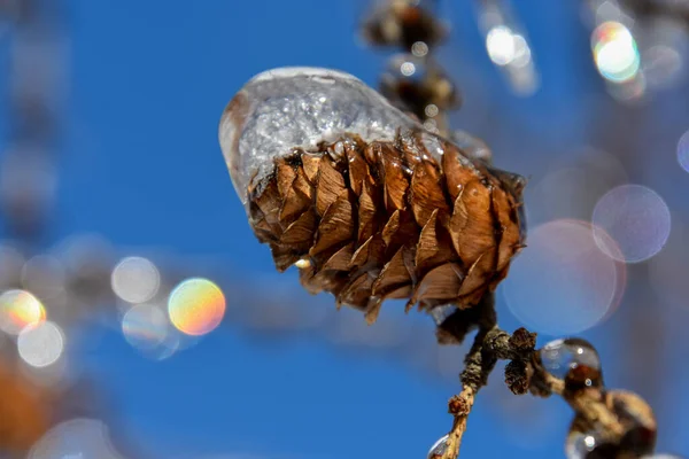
distance camera to the ice-covered pine cone at (366, 193) = 10.5 cm
depth at the spot at (403, 28) = 13.9 cm
the spot at (496, 362) depth from viewpoint = 10.4 cm
the spot at (315, 178) depth estimate = 10.5 cm
estimated depth of the spot at (404, 269) = 10.6 cm
